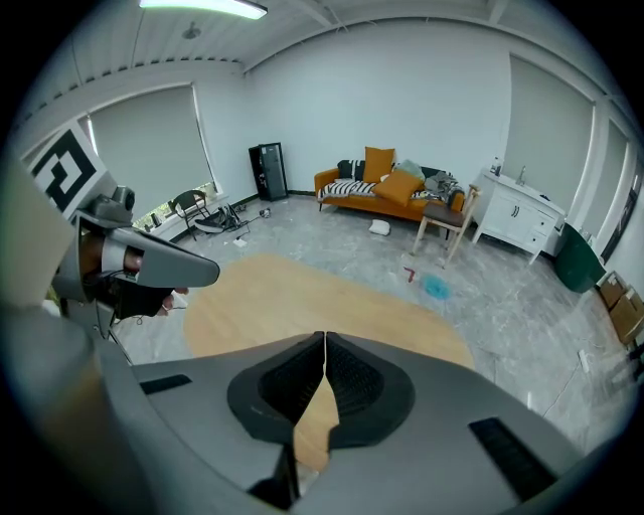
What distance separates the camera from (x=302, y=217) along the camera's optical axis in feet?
6.571

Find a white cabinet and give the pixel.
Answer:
[518,216]

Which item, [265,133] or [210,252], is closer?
[210,252]

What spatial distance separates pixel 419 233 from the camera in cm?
112.2

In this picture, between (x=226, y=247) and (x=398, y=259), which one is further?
(x=226, y=247)

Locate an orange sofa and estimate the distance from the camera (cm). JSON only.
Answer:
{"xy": [387, 205], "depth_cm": 149.4}

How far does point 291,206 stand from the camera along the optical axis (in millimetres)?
2375

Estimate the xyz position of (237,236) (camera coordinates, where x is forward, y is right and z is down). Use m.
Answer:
(1.763, -1.113, -0.288)

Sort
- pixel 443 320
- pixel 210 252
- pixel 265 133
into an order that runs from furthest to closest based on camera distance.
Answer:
pixel 265 133 > pixel 210 252 > pixel 443 320

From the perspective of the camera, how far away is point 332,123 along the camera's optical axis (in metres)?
1.740

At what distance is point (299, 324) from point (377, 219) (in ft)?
5.196

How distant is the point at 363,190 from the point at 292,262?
1383mm

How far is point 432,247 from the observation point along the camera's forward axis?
132.6cm

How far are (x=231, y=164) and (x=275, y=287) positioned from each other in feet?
9.832

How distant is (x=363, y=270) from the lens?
3.866ft

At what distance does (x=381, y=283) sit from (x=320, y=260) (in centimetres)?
54.4

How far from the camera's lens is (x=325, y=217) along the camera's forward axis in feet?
6.398

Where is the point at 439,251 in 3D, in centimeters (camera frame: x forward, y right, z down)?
(127.1, 110.1, -7.3)

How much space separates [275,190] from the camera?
2621mm
